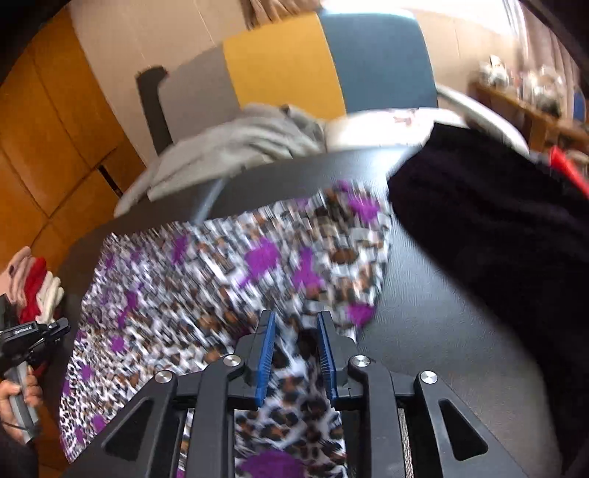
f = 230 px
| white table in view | No. |
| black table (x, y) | [434, 331] |
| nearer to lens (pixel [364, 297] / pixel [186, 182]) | Pixel [364, 297]. |
